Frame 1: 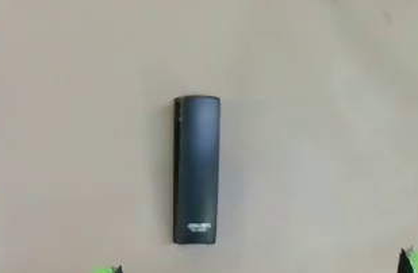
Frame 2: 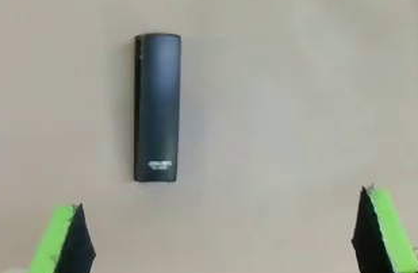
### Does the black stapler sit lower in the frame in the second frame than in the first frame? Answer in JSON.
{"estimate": "no"}

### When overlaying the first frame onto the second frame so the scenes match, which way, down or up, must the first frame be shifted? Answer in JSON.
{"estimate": "up"}

